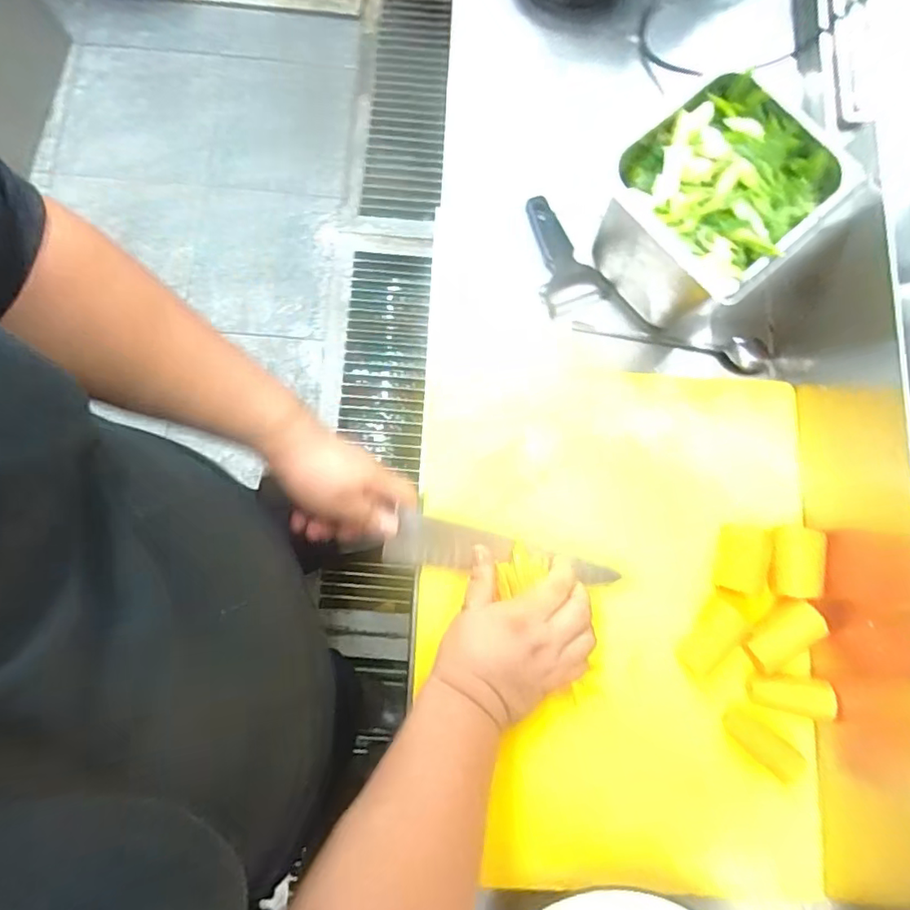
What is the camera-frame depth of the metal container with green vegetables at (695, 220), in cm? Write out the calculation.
Opposite edges: (807, 118), (624, 304)
True span across the view ≈ 24.5 cm
Apparent span = √((807 − 624)² + (304 − 118)²) = 261 px
Focal length ≈ 550 px
Depth = focal length × true span / apparent span = 550 × 24.5 / 261 = 51.6 cm
